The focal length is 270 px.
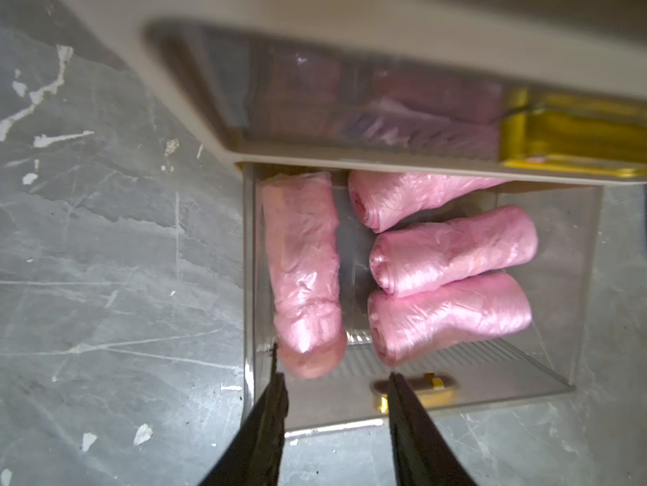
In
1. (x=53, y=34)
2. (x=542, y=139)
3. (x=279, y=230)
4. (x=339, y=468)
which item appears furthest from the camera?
(x=339, y=468)

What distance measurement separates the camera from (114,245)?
16.8 cm

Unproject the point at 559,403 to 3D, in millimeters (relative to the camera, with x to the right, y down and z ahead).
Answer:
(213, 135, 238)

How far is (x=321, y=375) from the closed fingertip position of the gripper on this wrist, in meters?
0.067

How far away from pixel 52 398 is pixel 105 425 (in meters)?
0.033

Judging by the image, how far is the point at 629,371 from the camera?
250 millimetres

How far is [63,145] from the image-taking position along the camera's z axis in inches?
6.26

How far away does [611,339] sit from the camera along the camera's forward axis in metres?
0.243

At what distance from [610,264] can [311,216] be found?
0.287 m

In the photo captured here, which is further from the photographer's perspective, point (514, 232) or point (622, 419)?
point (622, 419)

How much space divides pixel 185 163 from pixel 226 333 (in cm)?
10.5

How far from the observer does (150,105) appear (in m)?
0.165

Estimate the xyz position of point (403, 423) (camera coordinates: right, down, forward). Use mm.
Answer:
(22, 46, 75)

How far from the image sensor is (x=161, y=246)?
172 millimetres

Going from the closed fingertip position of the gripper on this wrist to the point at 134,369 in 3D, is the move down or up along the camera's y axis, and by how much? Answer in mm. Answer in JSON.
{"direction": "down", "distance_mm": 25}

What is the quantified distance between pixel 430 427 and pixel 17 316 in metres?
0.221

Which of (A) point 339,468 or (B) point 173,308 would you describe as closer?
(B) point 173,308

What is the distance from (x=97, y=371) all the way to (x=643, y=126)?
26.0 cm

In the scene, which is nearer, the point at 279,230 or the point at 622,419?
the point at 279,230

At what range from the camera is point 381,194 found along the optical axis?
0.449ft

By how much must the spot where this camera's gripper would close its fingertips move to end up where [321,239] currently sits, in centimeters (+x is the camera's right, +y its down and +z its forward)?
(-0.5, -5.0, 4.3)

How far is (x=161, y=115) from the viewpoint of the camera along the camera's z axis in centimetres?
16.6

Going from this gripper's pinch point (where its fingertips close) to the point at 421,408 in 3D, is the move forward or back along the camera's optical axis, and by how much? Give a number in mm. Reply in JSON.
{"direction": "back", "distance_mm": 20}

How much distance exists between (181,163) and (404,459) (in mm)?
178

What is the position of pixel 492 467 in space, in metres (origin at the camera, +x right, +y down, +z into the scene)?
(0.145, 0.179, 0.230)

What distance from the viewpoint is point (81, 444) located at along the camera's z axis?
172mm

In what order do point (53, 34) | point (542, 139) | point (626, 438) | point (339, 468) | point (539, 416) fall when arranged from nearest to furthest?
point (542, 139), point (53, 34), point (339, 468), point (539, 416), point (626, 438)
